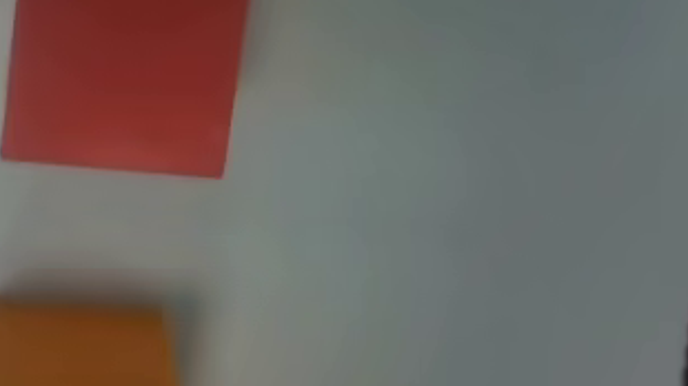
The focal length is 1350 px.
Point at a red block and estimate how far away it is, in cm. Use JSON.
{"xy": [125, 38], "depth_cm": 23.7}
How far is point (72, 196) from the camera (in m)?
0.285
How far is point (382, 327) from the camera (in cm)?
29.7
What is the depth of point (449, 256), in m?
0.294
